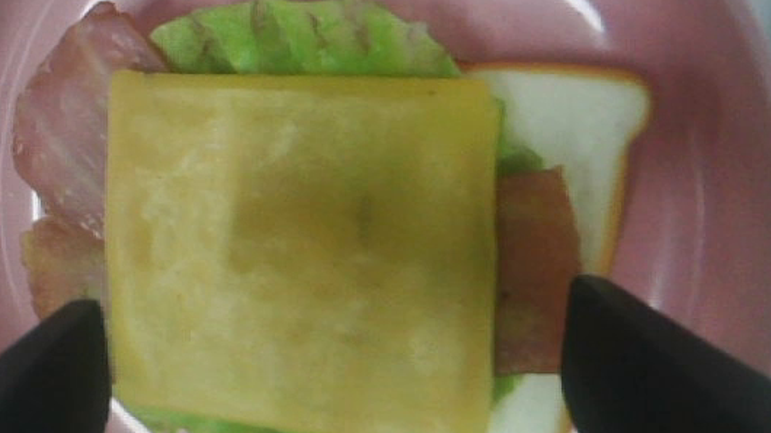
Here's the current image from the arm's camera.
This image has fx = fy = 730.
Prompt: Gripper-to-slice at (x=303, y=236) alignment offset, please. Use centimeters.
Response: left: 0.3 cm / up: 0.4 cm

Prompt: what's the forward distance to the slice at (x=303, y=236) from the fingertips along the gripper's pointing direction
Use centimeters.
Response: about 2.9 cm

